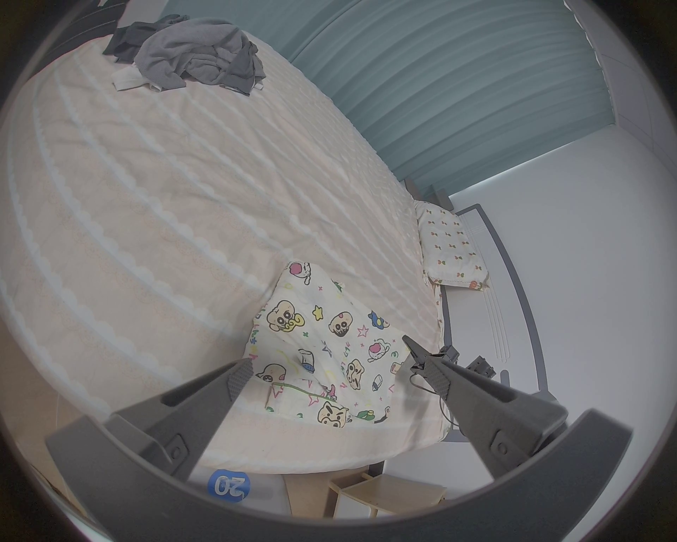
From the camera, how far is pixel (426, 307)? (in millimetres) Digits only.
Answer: 750
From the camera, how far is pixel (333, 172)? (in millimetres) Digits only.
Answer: 519
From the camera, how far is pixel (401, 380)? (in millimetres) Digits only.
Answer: 435
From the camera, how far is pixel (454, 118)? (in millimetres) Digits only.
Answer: 950
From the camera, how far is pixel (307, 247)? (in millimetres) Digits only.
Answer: 347
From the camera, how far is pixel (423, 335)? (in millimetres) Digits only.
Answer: 641
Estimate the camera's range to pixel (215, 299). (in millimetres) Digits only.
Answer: 203
